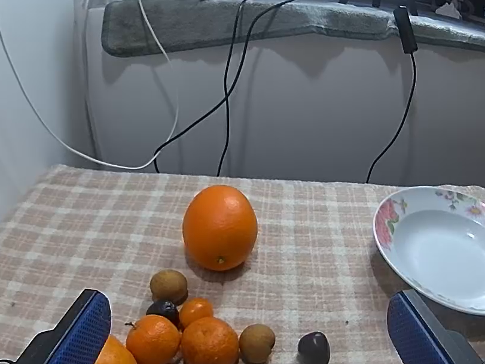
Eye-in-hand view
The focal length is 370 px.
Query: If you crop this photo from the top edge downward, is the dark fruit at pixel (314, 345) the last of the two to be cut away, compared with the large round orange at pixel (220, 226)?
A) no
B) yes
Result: B
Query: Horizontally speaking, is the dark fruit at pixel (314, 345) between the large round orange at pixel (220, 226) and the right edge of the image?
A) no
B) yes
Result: B
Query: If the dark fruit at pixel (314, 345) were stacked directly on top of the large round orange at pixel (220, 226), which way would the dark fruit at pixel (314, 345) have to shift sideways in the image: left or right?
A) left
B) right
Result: A
